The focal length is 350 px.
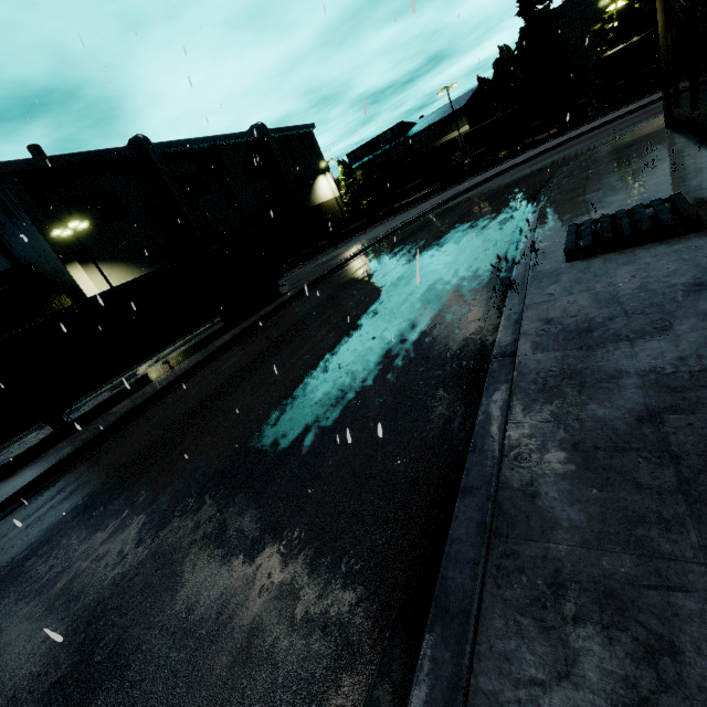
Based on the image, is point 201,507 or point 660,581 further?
point 201,507

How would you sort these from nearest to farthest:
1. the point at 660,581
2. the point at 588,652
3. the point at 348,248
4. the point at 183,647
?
1. the point at 588,652
2. the point at 660,581
3. the point at 183,647
4. the point at 348,248

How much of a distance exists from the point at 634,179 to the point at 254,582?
13.4 meters

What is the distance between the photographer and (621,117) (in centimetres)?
2820

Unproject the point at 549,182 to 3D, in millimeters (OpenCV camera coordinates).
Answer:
(8398, -7310, 15141)

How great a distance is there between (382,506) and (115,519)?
16.9 feet

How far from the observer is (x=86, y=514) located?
6832mm

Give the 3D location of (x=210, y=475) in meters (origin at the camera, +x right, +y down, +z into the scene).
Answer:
(-2.48, 2.11, 6.12)

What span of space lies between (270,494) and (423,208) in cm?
2920

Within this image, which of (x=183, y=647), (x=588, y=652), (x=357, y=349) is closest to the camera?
(x=588, y=652)

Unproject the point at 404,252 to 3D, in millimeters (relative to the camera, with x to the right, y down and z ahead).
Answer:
(2464, -4848, 16953)

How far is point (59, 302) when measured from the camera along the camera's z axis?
29.4m

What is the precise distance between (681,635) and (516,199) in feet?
59.6

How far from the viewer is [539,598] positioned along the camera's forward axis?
232 centimetres

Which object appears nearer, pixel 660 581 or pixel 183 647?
pixel 660 581

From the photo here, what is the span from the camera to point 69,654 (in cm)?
395

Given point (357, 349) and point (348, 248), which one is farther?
point (348, 248)

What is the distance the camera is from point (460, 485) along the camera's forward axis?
11.9 feet

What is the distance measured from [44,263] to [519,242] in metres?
38.2

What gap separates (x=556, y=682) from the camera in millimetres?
1952

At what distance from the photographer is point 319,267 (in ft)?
77.8

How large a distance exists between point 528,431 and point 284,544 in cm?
295

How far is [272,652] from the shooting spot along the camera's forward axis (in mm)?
3023
